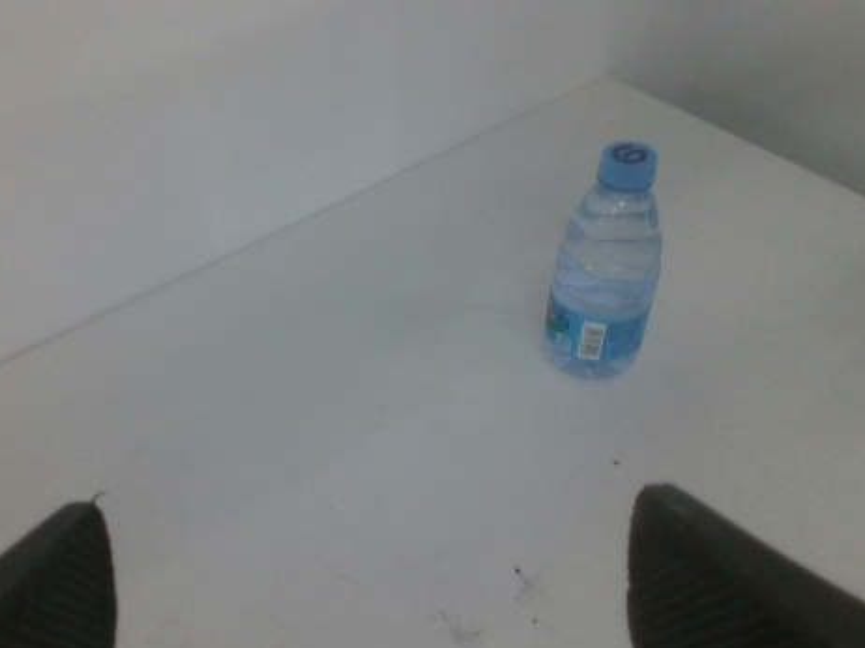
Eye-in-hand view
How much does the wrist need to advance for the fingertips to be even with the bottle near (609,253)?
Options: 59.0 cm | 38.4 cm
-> 38.4 cm
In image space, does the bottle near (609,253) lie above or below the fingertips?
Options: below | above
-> above
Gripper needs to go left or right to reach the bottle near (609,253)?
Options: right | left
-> right
